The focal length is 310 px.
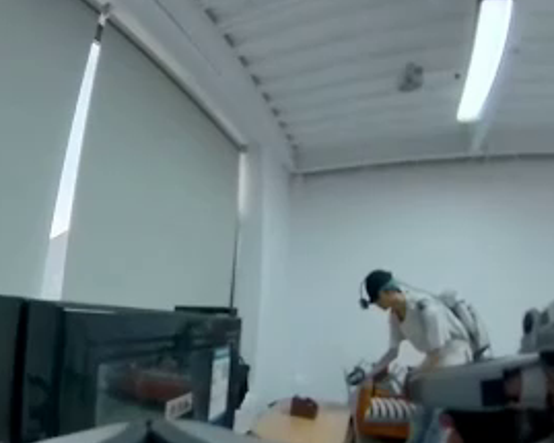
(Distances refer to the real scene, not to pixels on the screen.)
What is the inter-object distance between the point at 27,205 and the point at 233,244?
1813 mm

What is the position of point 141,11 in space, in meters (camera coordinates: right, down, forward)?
(-0.631, -1.201, 1.492)

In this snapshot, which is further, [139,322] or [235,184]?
[235,184]

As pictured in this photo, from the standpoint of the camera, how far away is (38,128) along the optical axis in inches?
36.82

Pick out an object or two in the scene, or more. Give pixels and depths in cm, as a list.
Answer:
- fridge (75, 373): 15.6 cm

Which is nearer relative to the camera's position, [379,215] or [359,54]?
[359,54]

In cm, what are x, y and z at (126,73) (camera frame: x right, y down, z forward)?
(-73.5, -83.8, 149.9)

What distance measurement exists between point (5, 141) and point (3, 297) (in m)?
1.017

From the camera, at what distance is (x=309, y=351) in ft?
10.374

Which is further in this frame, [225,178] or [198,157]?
[225,178]

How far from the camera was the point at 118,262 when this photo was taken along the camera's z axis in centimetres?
129.0

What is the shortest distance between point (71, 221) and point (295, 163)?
2.928 metres

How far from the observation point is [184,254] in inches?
72.83

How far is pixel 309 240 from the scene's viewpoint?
139.03 inches

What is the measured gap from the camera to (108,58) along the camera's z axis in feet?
4.492

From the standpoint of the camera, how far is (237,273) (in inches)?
101.17

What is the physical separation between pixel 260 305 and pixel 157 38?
202.0 centimetres

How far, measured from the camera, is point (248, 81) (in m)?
2.510
